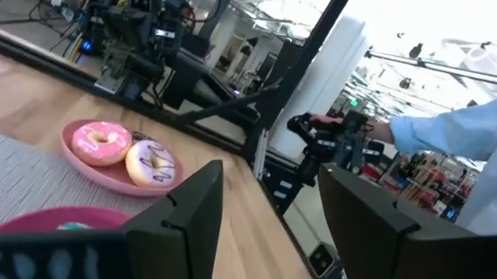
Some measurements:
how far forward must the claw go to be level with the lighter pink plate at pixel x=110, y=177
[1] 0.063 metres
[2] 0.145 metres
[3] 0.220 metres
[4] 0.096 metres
3
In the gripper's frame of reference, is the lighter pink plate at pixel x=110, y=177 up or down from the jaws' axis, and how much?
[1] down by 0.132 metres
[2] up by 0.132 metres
1
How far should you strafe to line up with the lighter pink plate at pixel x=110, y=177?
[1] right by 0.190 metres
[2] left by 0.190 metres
2
